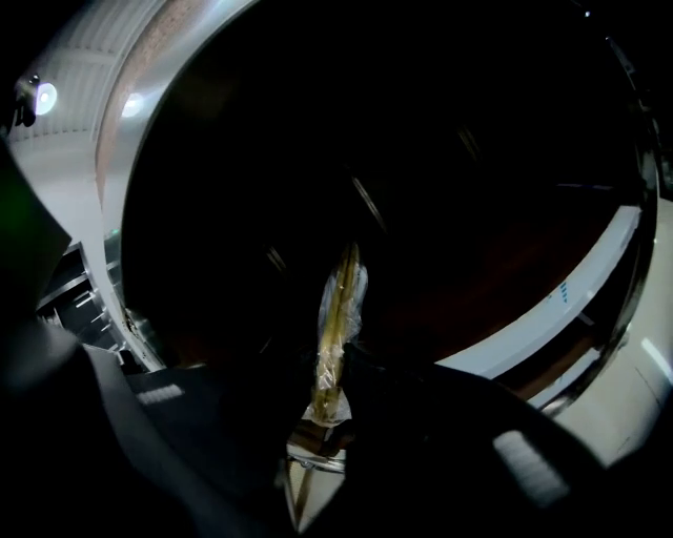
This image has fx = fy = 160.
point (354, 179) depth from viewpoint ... 0.40 metres
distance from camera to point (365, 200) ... 0.42 metres
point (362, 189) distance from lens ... 0.41 metres
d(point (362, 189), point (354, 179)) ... 0.04 metres
